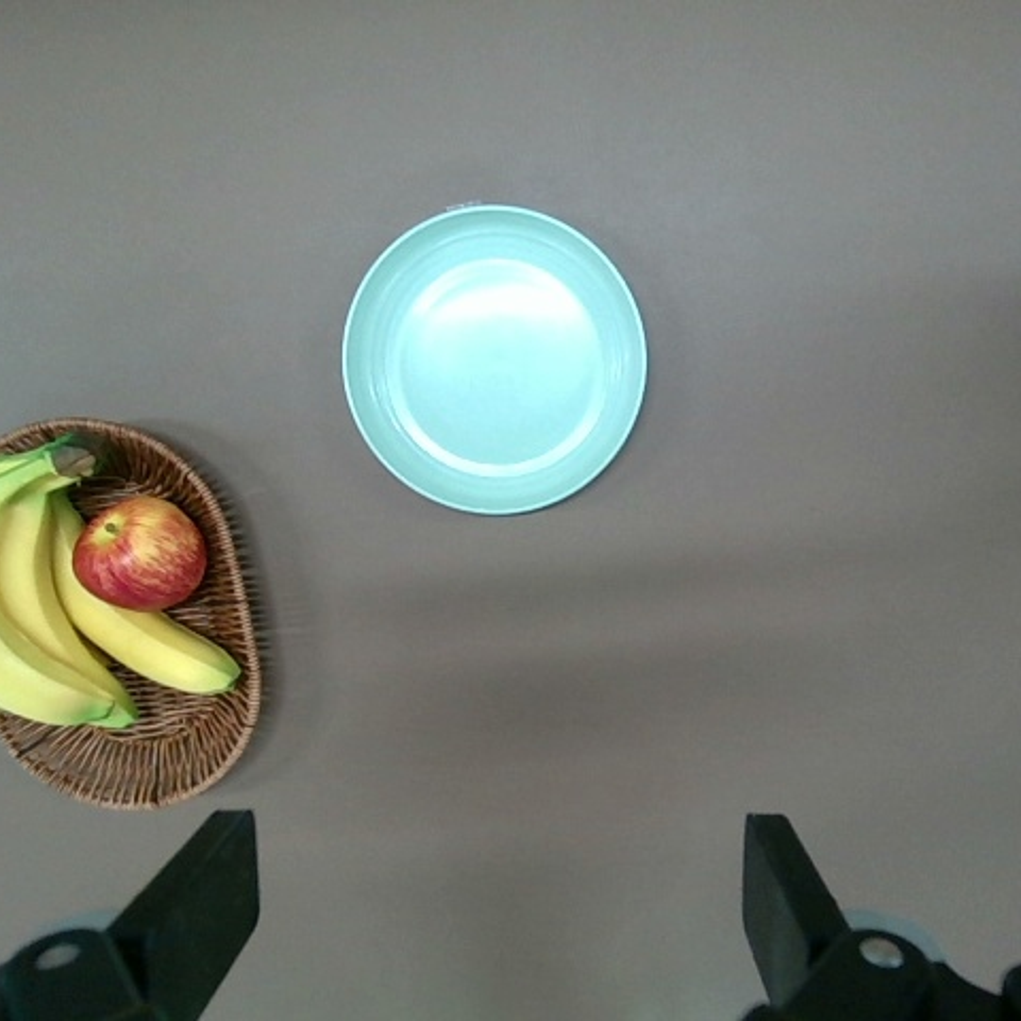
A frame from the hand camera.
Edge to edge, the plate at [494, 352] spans 19.9 cm.
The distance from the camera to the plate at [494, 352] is 55.3 cm.
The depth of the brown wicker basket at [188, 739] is 59.7 cm.
